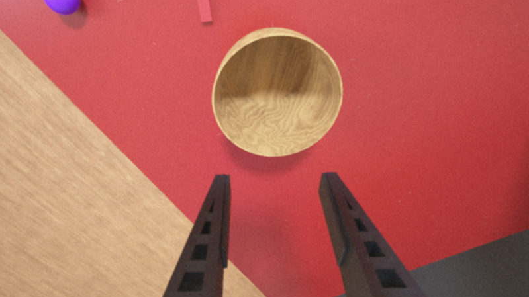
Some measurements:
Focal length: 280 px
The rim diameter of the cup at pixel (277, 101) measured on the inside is 8.8 centimetres.
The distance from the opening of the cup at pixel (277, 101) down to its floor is 8.0 centimetres.
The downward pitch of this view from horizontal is 58°.
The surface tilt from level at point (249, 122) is 81°.
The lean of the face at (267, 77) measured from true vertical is 90°.
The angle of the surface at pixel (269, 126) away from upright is 9°.
